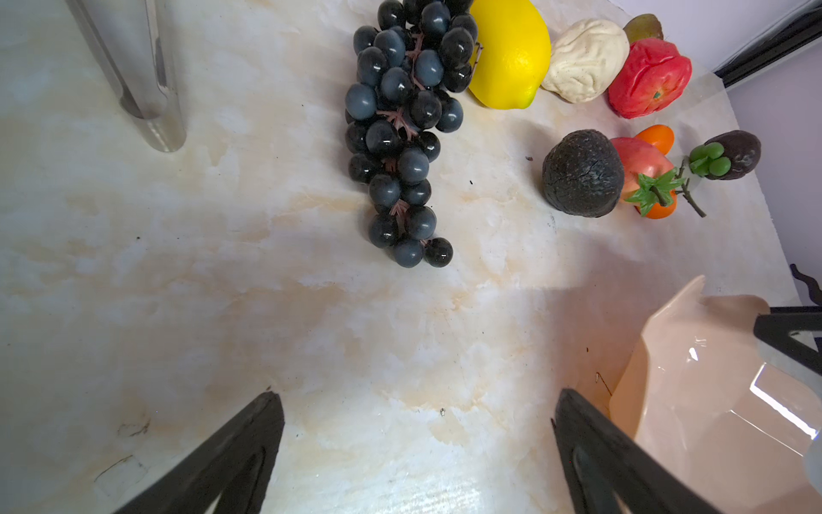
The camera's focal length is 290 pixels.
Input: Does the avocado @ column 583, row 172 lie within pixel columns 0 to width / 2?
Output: no
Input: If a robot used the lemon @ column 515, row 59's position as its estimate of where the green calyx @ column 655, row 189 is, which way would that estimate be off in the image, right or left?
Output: left
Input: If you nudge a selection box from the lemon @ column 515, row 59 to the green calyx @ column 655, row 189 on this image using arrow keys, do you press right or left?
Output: right
